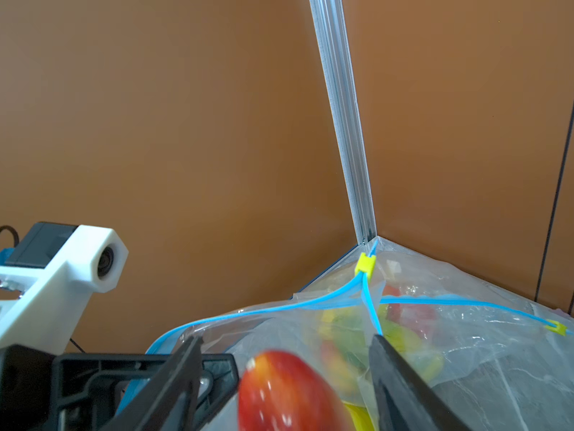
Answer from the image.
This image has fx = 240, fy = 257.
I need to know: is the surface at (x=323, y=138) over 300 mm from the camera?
Yes.
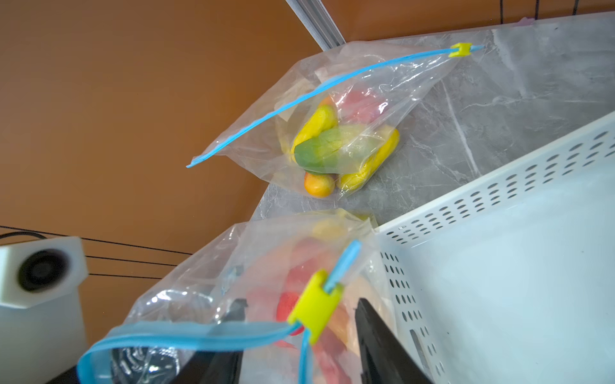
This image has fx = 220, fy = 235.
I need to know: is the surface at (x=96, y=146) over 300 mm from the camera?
Yes.
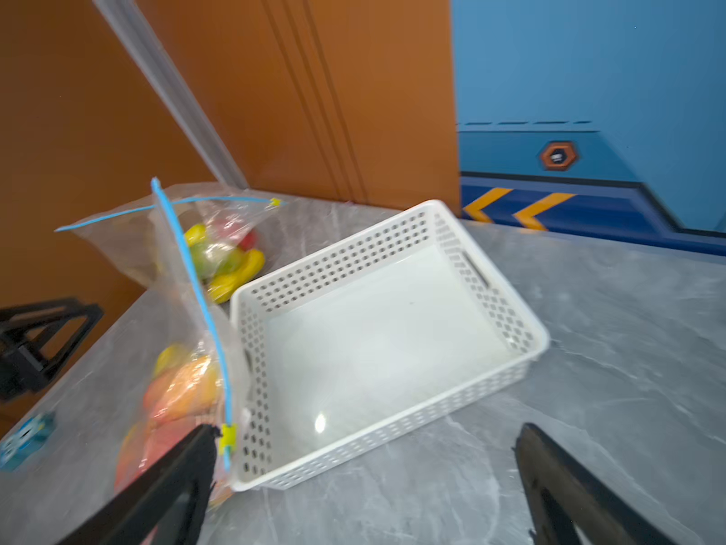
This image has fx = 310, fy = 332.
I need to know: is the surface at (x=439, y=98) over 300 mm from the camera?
Yes.
